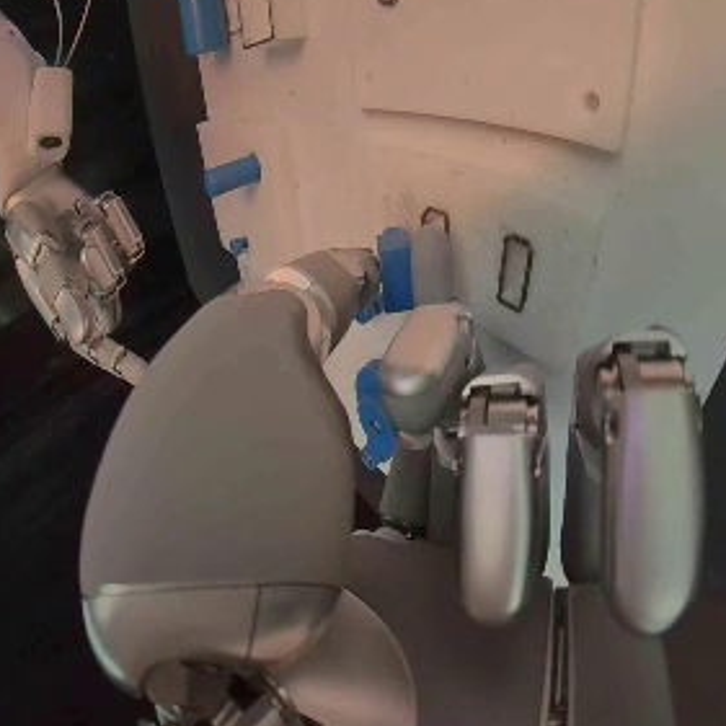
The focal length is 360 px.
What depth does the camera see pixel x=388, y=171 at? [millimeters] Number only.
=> 145
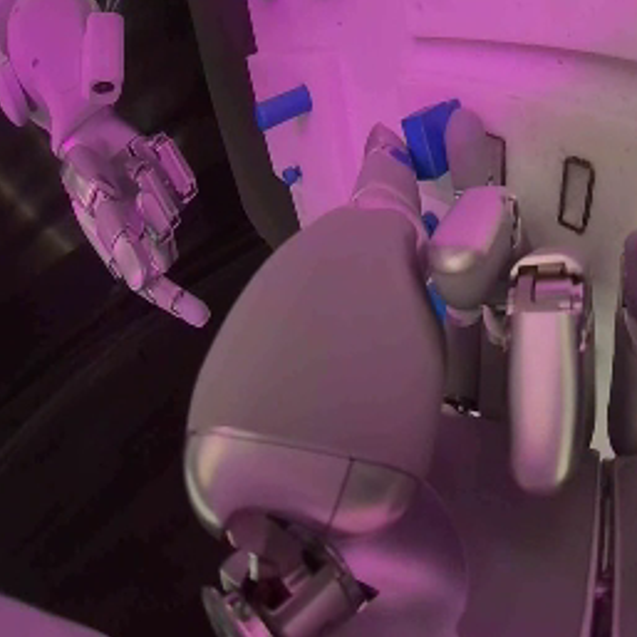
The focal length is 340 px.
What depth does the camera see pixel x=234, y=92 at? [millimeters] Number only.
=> 438
